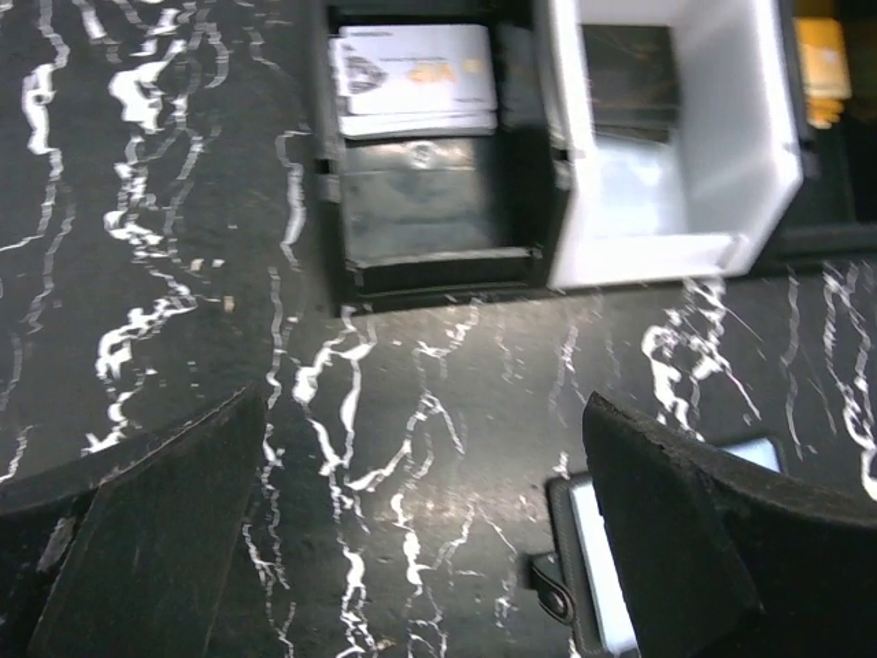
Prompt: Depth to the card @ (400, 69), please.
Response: I'd say 31.4 cm.

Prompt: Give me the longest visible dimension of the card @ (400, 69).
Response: It measures roughly 8.9 cm.

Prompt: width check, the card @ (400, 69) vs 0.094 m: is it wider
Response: no

